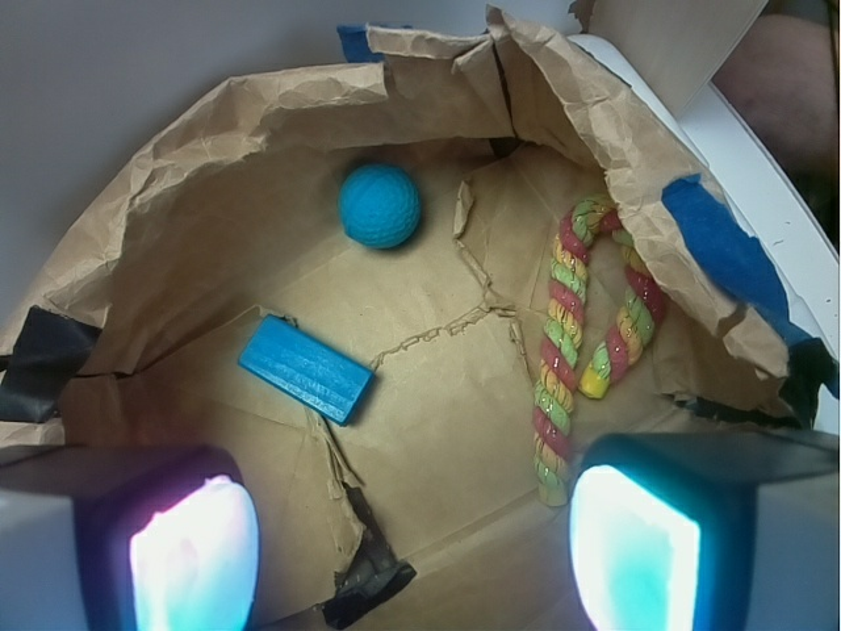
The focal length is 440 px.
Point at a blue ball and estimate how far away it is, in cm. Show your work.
Pixel: (381, 207)
Edges: (379, 164), (379, 249)
Size in pixels = 249 - 164 = 85 px
Physical size ≈ 4.0 cm
Distance = focal length × physical size / size in pixels = 440 × 4.0 / 85 = 20.7 cm
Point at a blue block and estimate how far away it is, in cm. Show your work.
Pixel: (305, 367)
Edges: (252, 336), (361, 401)
Size in pixels = √((361 - 252)² + (401 - 336)²) = 127 px
Physical size ≈ 6.3 cm
Distance = focal length × physical size / size in pixels = 440 × 6.3 / 127 = 21.8 cm
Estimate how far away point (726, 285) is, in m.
0.107
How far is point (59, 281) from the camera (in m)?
0.143
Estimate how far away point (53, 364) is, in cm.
13.9
